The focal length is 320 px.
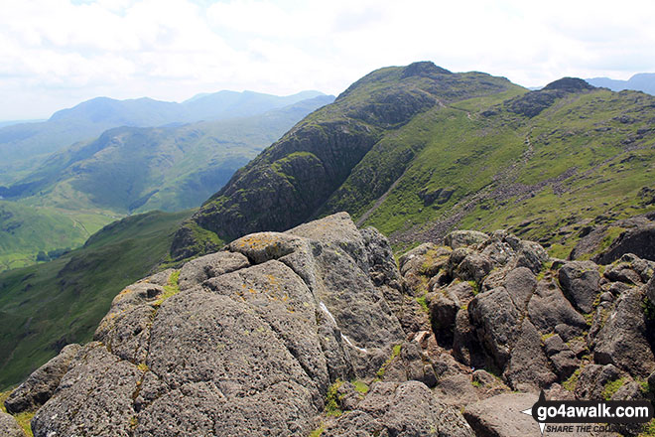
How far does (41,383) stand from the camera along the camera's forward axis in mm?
15219

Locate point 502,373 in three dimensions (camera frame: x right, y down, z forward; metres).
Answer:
(9.75, 8.64, 17.92)

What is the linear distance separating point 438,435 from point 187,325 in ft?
38.3

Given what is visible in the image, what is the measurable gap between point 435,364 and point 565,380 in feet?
20.7

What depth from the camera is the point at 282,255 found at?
21.2 meters

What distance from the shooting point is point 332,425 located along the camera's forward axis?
12773mm

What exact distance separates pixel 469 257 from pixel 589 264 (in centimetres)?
807

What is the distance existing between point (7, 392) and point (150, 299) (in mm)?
10133

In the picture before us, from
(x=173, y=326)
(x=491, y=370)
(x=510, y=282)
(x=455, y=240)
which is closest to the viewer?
(x=173, y=326)

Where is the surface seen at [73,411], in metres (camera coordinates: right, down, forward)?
(-9.74, 7.41, 12.37)

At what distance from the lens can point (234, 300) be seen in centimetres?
1688

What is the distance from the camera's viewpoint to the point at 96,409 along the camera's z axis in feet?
40.2

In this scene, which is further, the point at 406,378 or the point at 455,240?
the point at 455,240

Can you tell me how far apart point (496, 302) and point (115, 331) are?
21.8 m

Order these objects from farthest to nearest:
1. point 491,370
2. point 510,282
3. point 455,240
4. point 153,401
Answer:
point 455,240
point 510,282
point 491,370
point 153,401

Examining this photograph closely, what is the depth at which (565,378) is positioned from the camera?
16.5m

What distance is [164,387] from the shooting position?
12.9 meters

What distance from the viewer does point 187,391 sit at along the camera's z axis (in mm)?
12711

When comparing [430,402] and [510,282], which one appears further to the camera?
[510,282]

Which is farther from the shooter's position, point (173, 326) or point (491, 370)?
point (491, 370)

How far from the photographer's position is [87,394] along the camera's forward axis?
12.8m

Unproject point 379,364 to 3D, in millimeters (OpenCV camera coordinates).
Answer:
(3032, 8517, 18734)

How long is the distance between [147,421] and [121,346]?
174 inches
